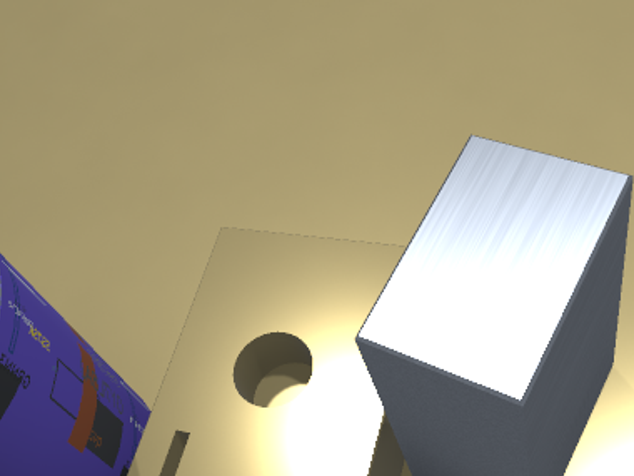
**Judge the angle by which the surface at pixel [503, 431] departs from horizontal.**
approximately 90 degrees

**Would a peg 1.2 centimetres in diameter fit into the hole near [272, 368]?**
yes

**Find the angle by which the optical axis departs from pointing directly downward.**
approximately 37 degrees

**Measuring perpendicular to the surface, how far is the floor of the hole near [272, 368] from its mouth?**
approximately 2.1 centimetres

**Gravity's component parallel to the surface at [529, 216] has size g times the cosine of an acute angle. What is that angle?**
approximately 90 degrees

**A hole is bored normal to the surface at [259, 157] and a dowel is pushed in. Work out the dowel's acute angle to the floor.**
approximately 90 degrees

